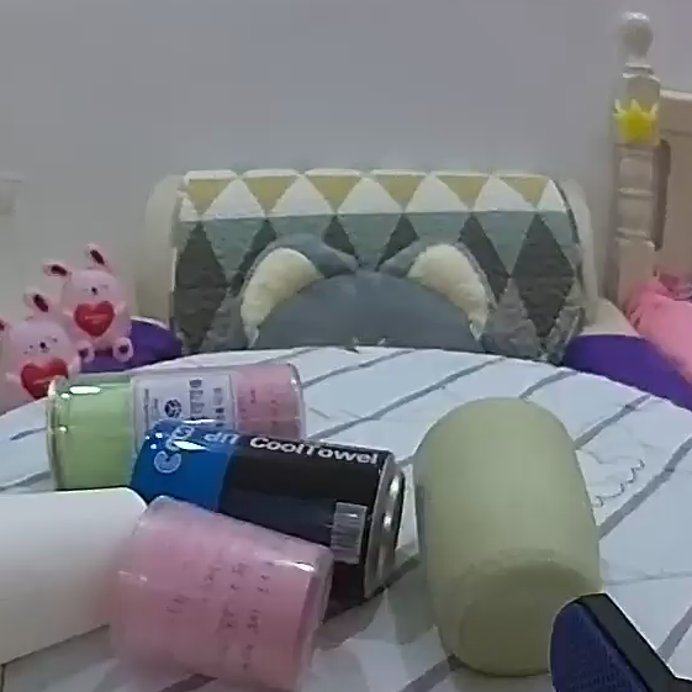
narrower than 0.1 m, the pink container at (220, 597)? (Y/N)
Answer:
Y.
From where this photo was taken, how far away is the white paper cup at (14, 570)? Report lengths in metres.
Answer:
0.258 m.
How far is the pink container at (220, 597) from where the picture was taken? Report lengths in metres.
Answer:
0.249 m.
